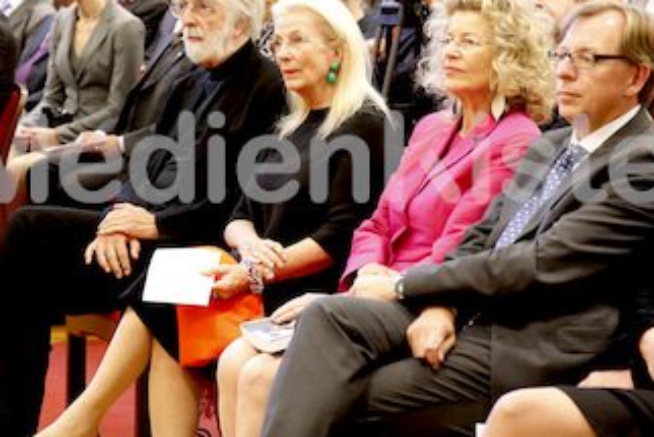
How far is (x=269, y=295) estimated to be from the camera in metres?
3.16

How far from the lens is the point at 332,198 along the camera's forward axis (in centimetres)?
318

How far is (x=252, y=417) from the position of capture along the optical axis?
2.76 meters

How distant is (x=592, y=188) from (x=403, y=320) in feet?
1.45

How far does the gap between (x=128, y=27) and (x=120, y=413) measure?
74.8 inches

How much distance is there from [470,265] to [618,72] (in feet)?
1.54

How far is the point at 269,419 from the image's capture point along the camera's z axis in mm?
2584

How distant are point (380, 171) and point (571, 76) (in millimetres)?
647

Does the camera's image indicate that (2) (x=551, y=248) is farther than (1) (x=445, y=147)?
No

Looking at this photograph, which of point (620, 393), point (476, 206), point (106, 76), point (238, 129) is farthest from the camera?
point (106, 76)

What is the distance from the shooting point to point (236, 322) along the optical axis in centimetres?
308

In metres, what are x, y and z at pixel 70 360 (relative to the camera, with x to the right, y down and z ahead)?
(-0.67, 0.37, 3.59)

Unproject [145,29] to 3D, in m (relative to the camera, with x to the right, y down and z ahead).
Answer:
(-0.77, -0.81, 5.83)

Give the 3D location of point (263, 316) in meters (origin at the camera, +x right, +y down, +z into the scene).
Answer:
(-0.14, 0.22, 3.11)

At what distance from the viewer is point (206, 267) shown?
3.09m

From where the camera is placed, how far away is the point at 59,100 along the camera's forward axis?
18.3ft

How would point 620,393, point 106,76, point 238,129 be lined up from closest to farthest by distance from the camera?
point 620,393, point 238,129, point 106,76

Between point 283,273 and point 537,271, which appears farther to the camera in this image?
point 283,273

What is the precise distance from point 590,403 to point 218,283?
100 centimetres

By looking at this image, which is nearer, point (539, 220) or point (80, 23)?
point (539, 220)

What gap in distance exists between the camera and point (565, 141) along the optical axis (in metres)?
2.85

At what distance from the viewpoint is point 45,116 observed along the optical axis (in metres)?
5.58

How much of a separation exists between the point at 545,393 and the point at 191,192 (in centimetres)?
141
